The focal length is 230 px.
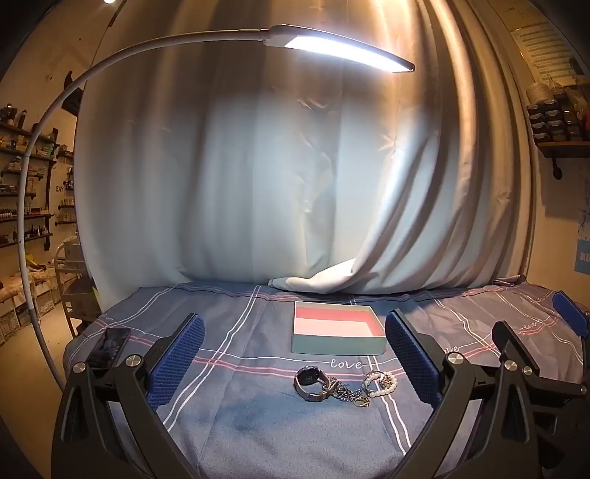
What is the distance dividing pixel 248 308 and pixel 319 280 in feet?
0.709

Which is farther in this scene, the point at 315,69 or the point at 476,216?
the point at 476,216

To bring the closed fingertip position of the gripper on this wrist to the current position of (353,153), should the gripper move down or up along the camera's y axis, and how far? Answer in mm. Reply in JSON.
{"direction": "up", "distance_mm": 283}

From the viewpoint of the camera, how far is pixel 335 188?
0.591m

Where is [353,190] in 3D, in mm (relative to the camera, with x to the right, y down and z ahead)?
(157, -155, 580)

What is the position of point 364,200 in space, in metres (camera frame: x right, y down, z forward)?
(0.189, -0.128, 0.586)

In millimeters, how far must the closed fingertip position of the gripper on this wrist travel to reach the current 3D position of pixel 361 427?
248

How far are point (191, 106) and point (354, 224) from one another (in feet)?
1.861

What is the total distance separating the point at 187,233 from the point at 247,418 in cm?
57.6

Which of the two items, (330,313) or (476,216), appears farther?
(476,216)

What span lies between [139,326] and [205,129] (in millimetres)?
532

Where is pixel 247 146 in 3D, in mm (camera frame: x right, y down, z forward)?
(-122, -261, 535)

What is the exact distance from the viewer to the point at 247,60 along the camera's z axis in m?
0.435

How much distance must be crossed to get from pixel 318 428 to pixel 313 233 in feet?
1.819

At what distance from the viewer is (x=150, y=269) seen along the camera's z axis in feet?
2.117

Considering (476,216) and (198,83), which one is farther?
(476,216)

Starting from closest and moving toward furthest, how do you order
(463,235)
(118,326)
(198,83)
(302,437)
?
(302,437), (118,326), (198,83), (463,235)

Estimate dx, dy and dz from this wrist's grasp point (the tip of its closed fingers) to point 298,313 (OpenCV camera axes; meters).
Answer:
(0.009, 0.132, 0.430)

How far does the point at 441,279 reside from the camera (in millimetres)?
677

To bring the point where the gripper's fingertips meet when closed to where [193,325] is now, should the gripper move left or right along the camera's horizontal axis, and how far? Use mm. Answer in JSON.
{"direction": "left", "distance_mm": 50}

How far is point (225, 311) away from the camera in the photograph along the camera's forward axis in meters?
0.581

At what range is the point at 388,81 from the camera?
1.571 feet

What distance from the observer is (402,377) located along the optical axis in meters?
0.334

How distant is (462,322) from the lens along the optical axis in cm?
47.7

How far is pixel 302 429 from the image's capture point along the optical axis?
22.9 centimetres

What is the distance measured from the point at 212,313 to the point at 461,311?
0.736m

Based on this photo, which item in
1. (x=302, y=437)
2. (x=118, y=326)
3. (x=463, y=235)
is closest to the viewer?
(x=302, y=437)
